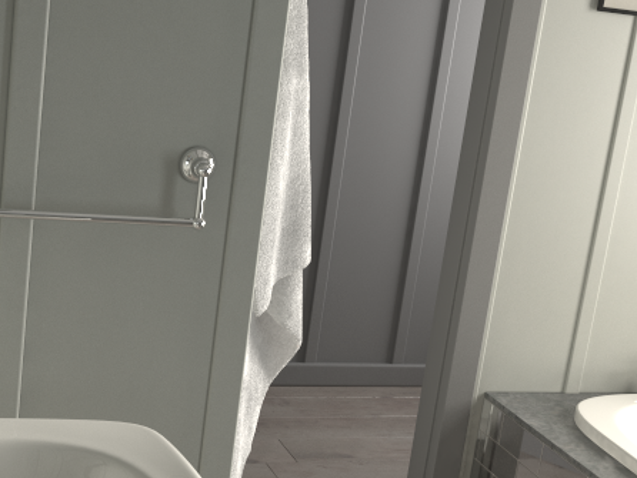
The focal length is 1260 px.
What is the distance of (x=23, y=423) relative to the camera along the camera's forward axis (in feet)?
5.54

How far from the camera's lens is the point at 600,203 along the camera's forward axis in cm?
347

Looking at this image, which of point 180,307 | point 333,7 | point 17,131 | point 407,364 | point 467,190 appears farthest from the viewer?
point 407,364

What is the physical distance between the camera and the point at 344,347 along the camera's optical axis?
15.8ft

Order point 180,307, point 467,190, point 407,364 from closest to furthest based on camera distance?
point 180,307
point 467,190
point 407,364

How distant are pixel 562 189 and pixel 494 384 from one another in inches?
22.3

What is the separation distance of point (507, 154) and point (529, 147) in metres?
0.08

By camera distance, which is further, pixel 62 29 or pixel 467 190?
pixel 467 190

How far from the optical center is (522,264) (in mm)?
3435

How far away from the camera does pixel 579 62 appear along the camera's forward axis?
3340mm

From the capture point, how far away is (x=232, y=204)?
2.00 m

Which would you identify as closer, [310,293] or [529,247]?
[529,247]

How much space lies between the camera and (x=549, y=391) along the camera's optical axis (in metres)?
3.57

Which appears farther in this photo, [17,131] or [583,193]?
[583,193]

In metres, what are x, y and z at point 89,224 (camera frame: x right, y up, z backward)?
(-0.35, 0.02, -1.93)

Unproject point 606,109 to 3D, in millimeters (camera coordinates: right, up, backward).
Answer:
(765, 344, -3406)

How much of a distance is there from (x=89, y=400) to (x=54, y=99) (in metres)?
0.48

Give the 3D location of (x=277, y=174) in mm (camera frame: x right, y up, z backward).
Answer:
(-67, 105, -2072)

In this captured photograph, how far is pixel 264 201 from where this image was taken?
6.61 feet

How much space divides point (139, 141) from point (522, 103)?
1.59 metres

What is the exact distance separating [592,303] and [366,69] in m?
1.41

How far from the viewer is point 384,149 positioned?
15.3ft

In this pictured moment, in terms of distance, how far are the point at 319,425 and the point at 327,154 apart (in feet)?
3.21
